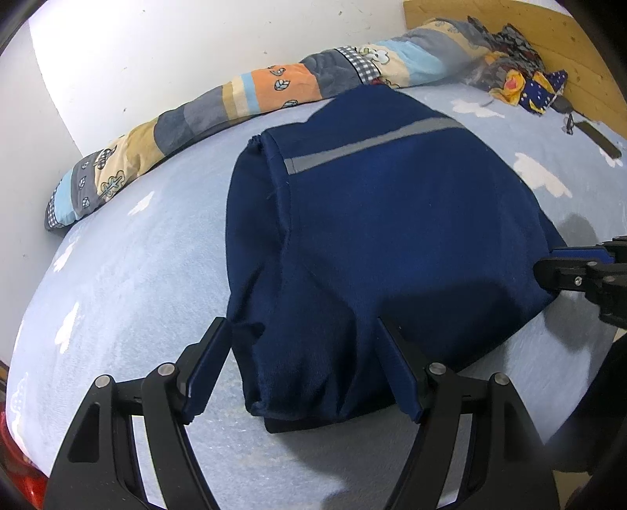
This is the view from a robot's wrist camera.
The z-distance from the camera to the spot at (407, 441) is 8.8 cm.
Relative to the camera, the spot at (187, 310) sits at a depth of 18.3 cm.
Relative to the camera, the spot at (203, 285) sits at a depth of 19.7 cm.
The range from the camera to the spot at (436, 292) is 11.0 cm.
